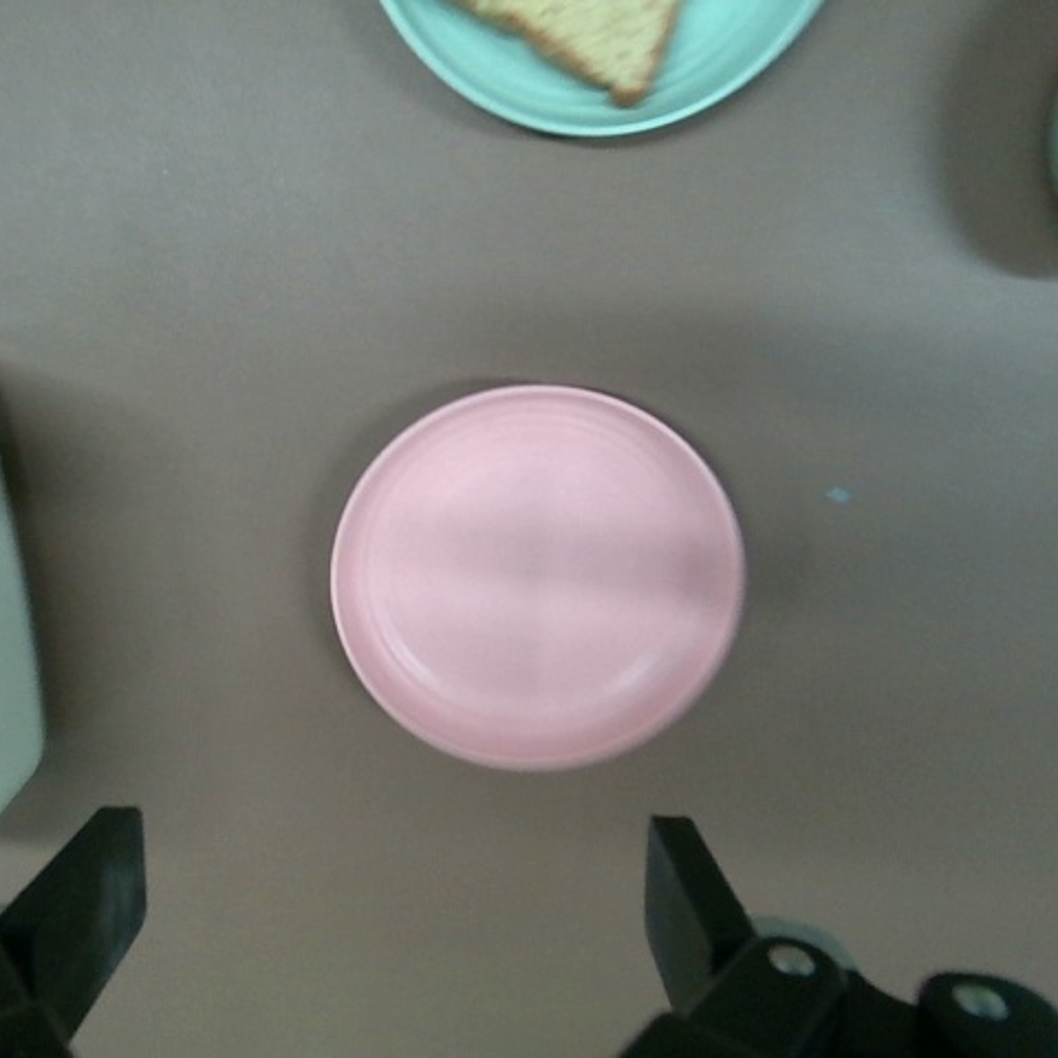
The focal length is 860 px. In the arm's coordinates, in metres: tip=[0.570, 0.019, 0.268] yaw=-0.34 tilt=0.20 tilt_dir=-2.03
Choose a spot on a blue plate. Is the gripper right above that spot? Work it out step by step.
Blue plate: pixel (730, 42)
Where the gripper would land: (440, 508)
Error right in the picture ≈ 0.125 m
Error up in the picture ≈ 0.199 m
Picture right, in the arm's axes = (cos(yaw), sin(yaw)) = (cos(-0.34), sin(-0.34)) = (0.943, -0.333)
Picture up, in the arm's axes = (-sin(yaw), cos(yaw)) = (0.333, 0.943)
Move = error right × picture right + error up × picture up = 0.125 × (0.943, -0.333) + 0.199 × (0.333, 0.943) = (0.184, 0.146) m
Target = tip + move = (0.570, 0.019) + (0.184, 0.146) = (0.754, 0.165) m
Distance to move = √(0.184² + 0.146²) = 0.235 m
Lined up (within 0.02 m)? 0.235 ≥ 0.02, so no
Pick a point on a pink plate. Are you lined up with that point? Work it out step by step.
Pink plate: pixel (538, 560)
Where the gripper would land: (440, 508)
Error right in the picture ≈ 0.049 m
Error up in the picture ≈ -0.028 m
Picture right, in the arm's axes = (cos(yaw), sin(yaw)) = (cos(-0.34), sin(-0.34)) = (0.943, -0.333)
Picture up, in the arm's axes = (-sin(yaw), cos(yaw)) = (0.333, 0.943)
Move = error right × picture right + error up × picture up = 0.049 × (0.943, -0.333) + (-0.028) × (0.333, 0.943) = (0.037, -0.043) m
Target = tip + move = (0.570, 0.019) + (0.037, -0.043) = (0.607, -0.024) m
Distance to move = √(0.037² + (-0.043)²) = 0.057 m
Lined up (within 0.02 m)? 0.057 ≥ 0.02, so no
